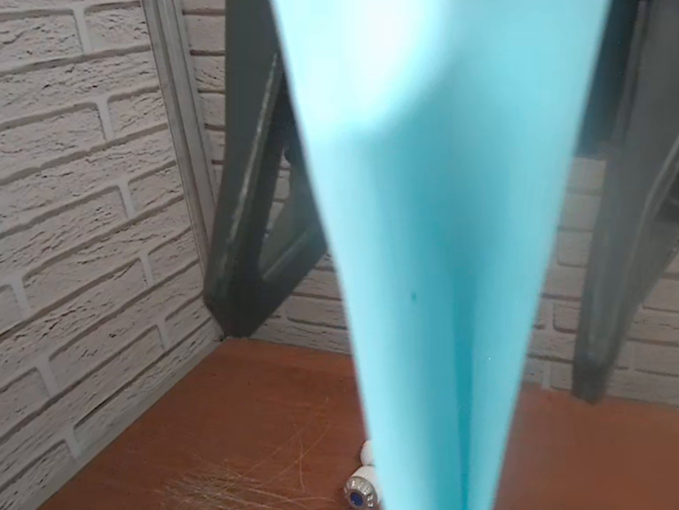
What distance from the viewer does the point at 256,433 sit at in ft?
2.416

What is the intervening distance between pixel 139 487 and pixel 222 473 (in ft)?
0.271

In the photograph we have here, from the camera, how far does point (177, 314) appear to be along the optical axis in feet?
2.983

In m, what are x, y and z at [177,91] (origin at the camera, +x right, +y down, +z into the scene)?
(-0.199, -0.198, 0.852)

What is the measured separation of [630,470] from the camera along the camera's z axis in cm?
59.0

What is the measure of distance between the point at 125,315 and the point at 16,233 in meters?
0.170

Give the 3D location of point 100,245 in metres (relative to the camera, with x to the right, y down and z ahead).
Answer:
(-0.272, -0.008, 0.794)

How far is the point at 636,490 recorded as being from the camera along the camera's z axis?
1.852 feet

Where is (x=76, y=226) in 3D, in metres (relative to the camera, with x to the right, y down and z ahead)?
(-0.285, -0.028, 0.762)

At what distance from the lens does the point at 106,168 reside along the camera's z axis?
0.792 metres

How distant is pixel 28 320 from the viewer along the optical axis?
2.360 feet

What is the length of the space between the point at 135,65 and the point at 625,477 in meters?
0.736

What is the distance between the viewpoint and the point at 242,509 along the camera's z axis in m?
0.636

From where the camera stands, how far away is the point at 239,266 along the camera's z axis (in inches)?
5.58

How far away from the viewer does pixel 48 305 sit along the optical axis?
0.739m
